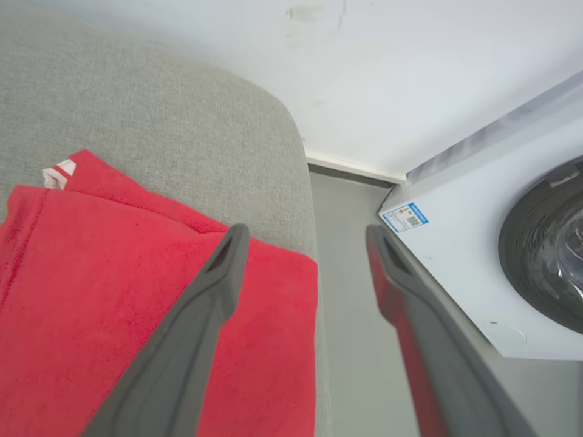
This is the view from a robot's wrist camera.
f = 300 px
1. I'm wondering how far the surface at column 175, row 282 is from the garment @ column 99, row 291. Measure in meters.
0.039m
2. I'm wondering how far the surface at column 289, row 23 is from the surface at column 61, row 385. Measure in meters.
0.444m
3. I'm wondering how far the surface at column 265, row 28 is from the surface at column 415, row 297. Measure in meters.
0.440m
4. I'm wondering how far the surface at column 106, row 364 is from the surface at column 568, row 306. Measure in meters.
0.776m
